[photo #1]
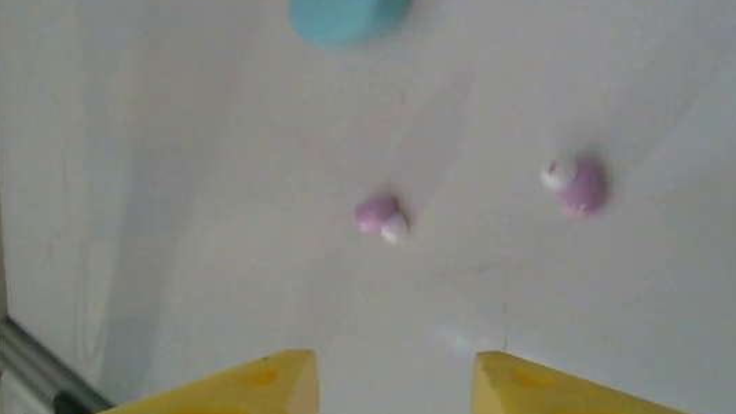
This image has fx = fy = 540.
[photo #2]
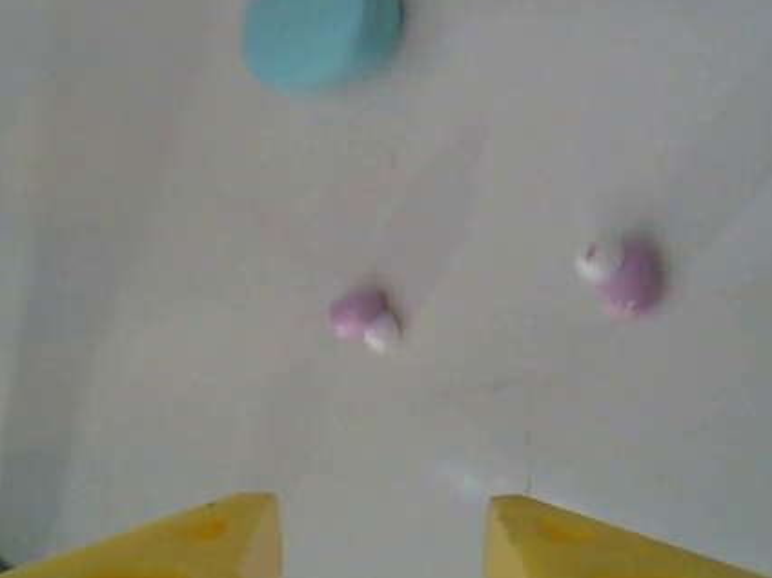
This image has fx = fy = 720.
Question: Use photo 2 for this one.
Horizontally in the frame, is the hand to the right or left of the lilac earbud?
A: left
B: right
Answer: A

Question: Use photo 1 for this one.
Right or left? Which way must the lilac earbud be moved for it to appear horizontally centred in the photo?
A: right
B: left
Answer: B

